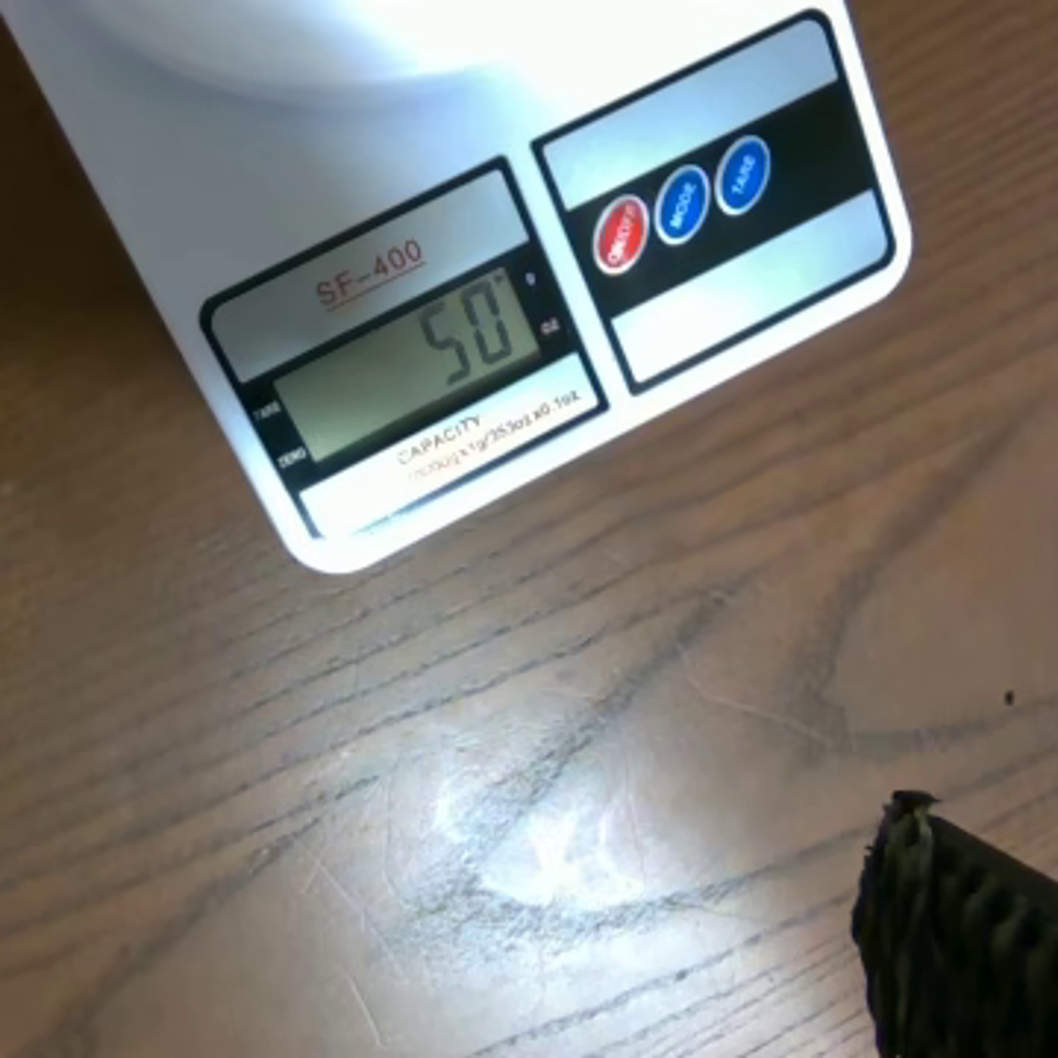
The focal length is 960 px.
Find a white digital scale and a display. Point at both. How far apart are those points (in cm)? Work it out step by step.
White digital scale: at (492, 216), depth ≈ 18.7 cm
Display: at (459, 342), depth ≈ 19.1 cm
Difference across the image ≈ 2.5 cm
Depth difference = 19.1 - 18.7 = 0.4 cm
Distance = √(difference across the image² + depth difference²) = √(2.5² + 0.4²) = 2.5 cm
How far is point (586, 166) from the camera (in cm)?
18.8
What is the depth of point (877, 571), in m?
0.231
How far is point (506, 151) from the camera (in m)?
0.185
